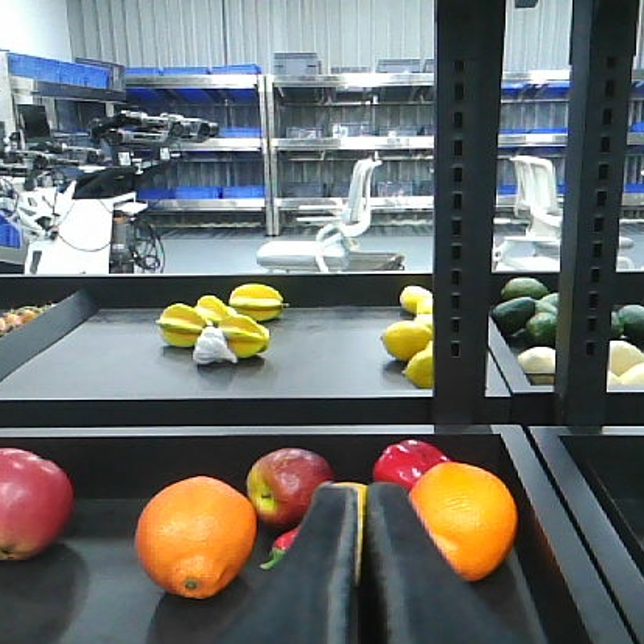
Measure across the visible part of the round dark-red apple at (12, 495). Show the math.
Physical span ≈ 9.2 cm
Opposite edges: (12, 448), (12, 559)
Span in the image = 559 - 448 = 111 px
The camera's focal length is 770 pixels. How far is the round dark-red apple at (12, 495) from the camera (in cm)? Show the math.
Depth = focal length × physical span / span in the image = 770 × 9.2 / 111 = 63.8 cm
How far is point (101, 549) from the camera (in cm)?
69.4
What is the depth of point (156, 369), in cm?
117.5
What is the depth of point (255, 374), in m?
1.152
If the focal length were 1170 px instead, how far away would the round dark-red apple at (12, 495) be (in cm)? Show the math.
Depth = focal length × physical span / span in the image = 1170 × 9.2 / 111 = 97.0 cm
